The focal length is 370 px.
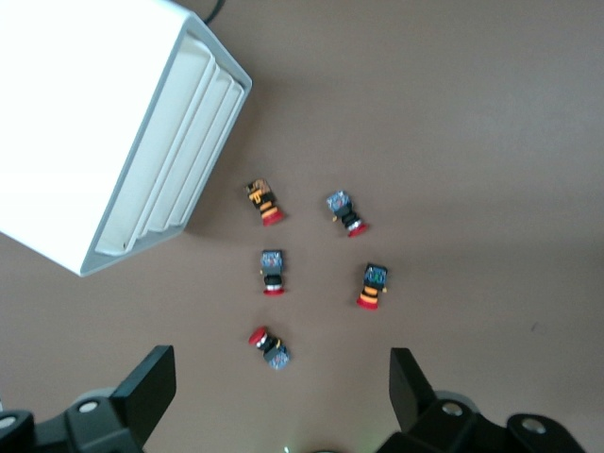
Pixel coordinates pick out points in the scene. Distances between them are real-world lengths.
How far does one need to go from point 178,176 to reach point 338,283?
32.5cm

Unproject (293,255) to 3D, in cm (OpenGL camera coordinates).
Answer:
(-2.1, -4.4, -65.4)

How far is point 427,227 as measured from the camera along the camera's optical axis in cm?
63.1

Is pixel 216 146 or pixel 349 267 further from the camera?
pixel 349 267

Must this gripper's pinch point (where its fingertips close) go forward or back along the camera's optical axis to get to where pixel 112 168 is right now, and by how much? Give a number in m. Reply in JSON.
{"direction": "forward", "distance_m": 0.190}

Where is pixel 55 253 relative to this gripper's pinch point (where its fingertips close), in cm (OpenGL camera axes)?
(-24.6, 3.9, -20.8)

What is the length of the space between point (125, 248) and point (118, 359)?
0.384 meters

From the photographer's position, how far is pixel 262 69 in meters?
0.603

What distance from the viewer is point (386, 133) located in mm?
609

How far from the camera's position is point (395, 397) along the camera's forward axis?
0.453 ft

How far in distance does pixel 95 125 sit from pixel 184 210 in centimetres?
28.6

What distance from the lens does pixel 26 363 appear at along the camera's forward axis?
0.721m

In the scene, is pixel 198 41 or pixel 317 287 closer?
pixel 198 41

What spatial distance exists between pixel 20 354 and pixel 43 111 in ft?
1.974

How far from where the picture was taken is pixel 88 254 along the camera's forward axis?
374mm

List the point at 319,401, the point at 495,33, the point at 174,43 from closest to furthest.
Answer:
the point at 174,43 < the point at 495,33 < the point at 319,401

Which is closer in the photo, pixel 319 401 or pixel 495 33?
pixel 495 33

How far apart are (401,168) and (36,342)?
0.769m

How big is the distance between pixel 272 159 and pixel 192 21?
304mm

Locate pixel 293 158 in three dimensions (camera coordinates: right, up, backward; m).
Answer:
(-0.019, 0.124, -0.625)

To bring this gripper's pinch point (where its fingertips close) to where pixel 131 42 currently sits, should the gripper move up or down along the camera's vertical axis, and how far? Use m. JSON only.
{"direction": "up", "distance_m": 0.235}

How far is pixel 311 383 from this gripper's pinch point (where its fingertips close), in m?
0.578

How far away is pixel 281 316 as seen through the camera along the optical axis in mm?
675

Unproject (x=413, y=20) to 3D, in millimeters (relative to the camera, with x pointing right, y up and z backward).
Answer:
(173, 335, -577)

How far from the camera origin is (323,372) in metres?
0.689

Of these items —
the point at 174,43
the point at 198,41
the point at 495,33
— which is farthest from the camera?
the point at 495,33

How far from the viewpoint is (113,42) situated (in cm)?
33.5
